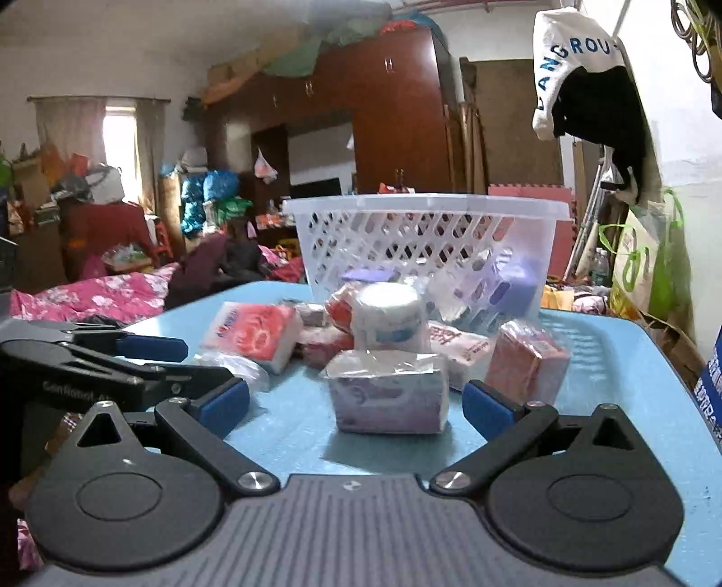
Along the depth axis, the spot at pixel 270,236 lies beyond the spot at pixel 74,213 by 1.099 meters.
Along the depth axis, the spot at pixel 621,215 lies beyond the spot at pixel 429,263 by 0.879 meters.
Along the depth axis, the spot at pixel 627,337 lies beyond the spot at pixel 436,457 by 0.111 meters.
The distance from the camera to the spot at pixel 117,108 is 2.602 meters.
